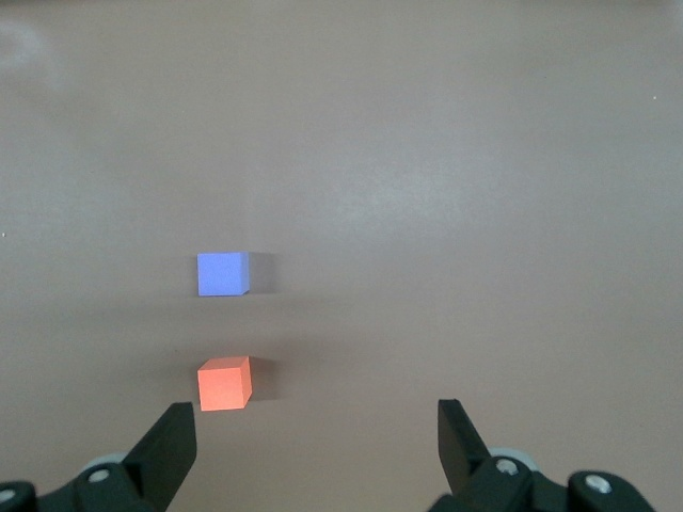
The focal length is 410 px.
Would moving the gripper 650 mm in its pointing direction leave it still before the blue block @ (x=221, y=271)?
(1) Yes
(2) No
2

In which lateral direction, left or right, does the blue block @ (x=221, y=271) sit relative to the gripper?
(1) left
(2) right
1

